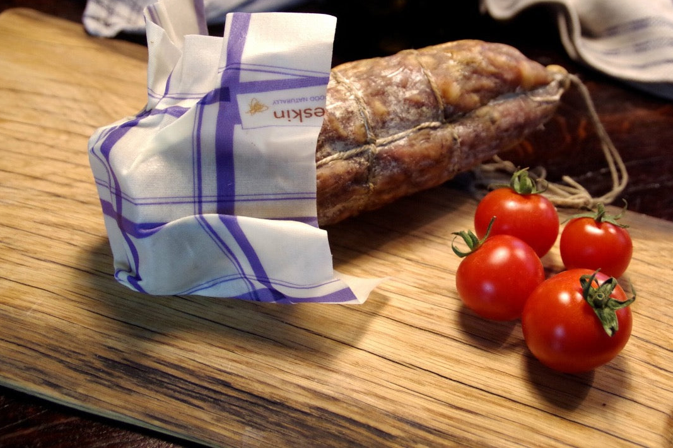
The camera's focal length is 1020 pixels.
The distance from the cured meat sausage near column 425, row 120 to the green tomato stem near column 605, row 301 is 9.7 centimetres.
Of the two, the cherry tomato near column 576, row 321 and the cured meat sausage, the one nearest the camera is the cherry tomato.
The green tomato stem near column 605, row 301 appears at a camera distance of 30.2 centimetres.
The camera sees the purple and white checkered wrap near column 222, row 160 at a depth of 32.5 centimetres.
Measured from the camera, pixel column 296, row 186 is 33.0 centimetres away.
Straight-line distance, the cherry tomato near column 576, row 321 to the purple and white checkered wrap near column 222, row 160: 12.1 centimetres.
Looking through the camera, pixel column 431, row 128 is about 36.3 centimetres away.
From the lens, pixel column 9, row 68 is about 43.7 centimetres away.
